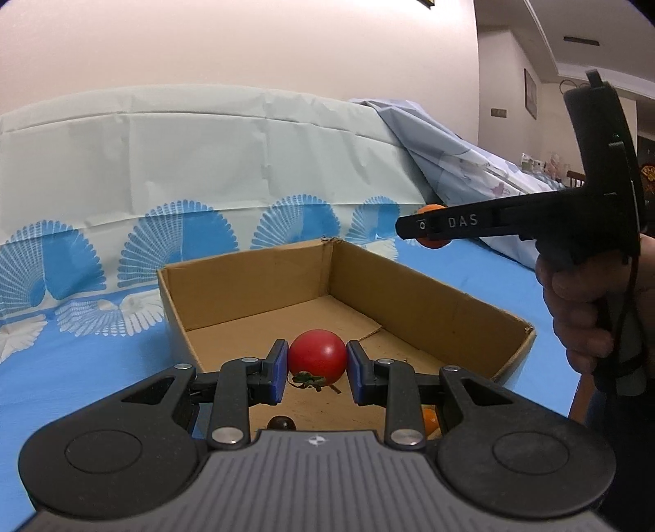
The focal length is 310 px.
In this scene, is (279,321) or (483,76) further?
(483,76)

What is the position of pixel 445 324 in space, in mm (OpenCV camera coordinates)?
(157, 63, 354)

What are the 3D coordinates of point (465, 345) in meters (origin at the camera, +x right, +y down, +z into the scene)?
(0.177, 0.087, 0.331)

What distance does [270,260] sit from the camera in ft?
1.46

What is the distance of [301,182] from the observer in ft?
2.47

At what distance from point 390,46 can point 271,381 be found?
1.42m

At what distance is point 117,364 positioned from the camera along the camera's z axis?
0.35 metres

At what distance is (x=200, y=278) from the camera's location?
15.27 inches

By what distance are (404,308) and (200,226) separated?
44.3 centimetres

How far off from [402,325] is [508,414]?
0.36m

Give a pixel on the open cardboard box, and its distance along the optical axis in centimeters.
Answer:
(409, 295), 39.6 centimeters

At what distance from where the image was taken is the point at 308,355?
0.455ft

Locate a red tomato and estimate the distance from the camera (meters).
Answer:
(317, 355), 0.138 meters

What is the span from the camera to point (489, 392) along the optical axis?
0.07 meters

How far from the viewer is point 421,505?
0.04 m

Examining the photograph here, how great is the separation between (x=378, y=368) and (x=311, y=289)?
403 mm

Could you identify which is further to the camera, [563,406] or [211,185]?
[211,185]

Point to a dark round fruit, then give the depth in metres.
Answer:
(281, 422), 0.253 metres

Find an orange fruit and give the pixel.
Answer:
(430, 422)

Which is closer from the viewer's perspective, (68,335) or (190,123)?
(68,335)

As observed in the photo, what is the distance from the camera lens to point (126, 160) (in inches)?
18.91
